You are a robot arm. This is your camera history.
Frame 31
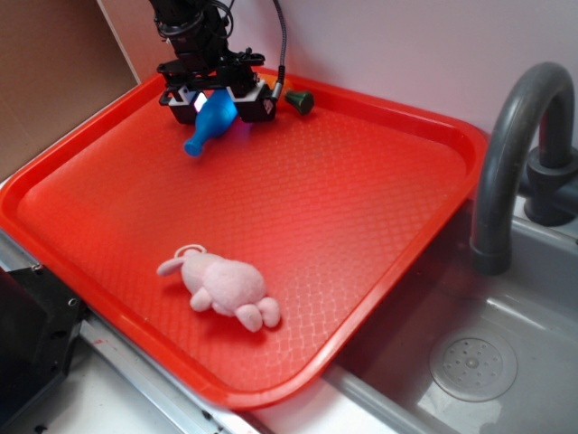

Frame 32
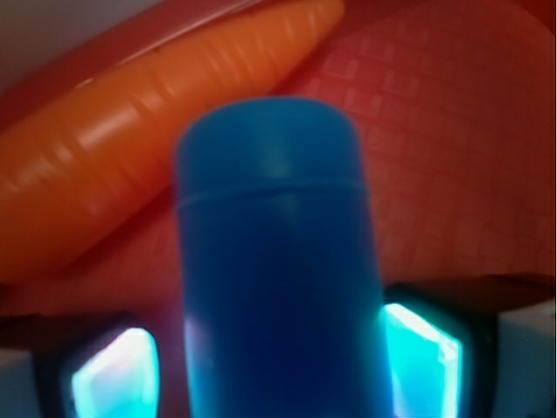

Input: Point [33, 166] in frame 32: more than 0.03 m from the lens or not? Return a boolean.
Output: True
